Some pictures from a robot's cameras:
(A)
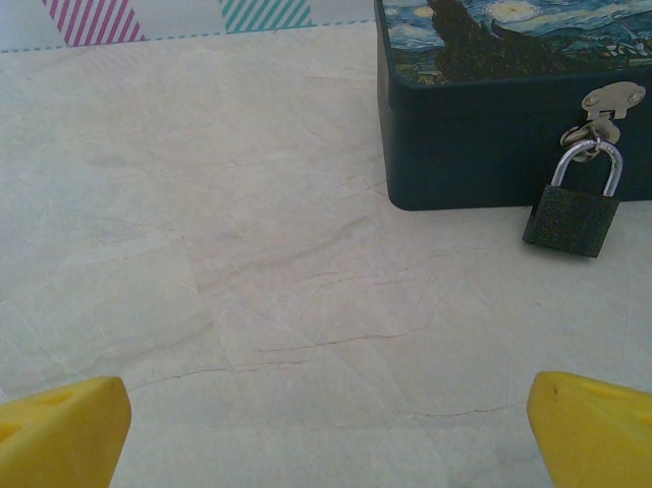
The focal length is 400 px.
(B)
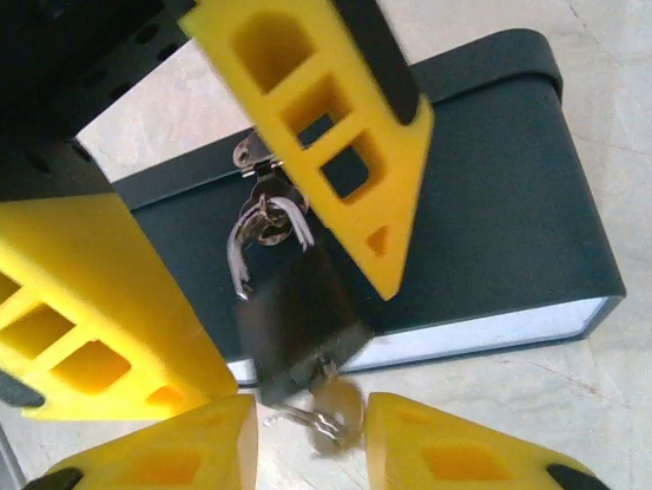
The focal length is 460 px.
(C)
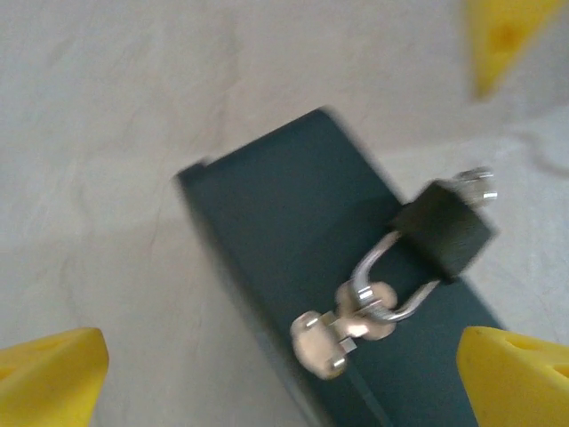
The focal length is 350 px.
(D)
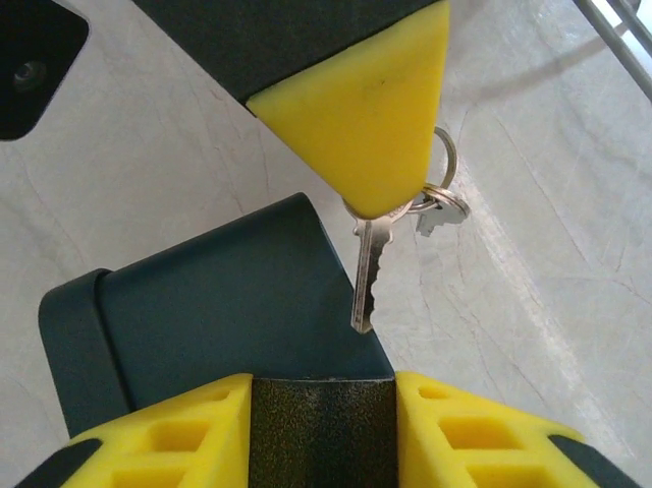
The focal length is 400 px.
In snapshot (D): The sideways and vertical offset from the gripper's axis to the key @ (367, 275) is 0.4 inches right and 1.1 inches up.
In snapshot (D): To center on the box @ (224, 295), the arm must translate left.
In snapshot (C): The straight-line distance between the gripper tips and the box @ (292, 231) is 2.0 inches.
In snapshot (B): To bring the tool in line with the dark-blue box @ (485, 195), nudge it right.
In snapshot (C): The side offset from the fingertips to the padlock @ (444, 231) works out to 2.3 inches right.
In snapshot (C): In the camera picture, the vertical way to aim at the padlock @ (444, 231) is up.
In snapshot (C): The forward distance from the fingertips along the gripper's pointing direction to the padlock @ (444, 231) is 1.7 inches.
